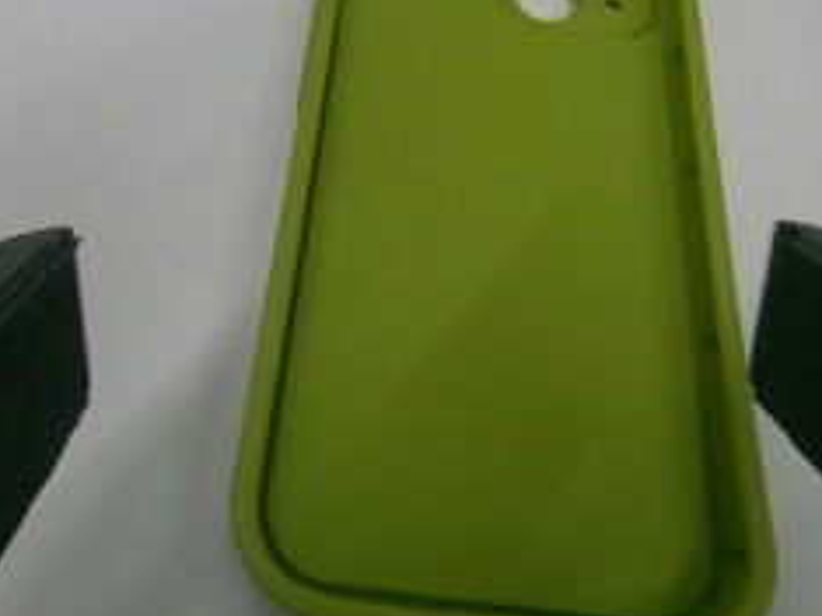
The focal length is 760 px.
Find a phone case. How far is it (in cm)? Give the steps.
Pixel: (508, 302)
Opposite edges: (278, 245), (725, 245)
Span in the image = 725 - 278 = 447 px
Actual span ~ 7.6 cm
Distance from the camera = focal length * actual span / span in the image = 760 * 7.6 / 447 = 12.9 cm
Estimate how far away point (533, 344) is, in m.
0.129
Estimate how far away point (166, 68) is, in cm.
15.7
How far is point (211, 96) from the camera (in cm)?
15.4
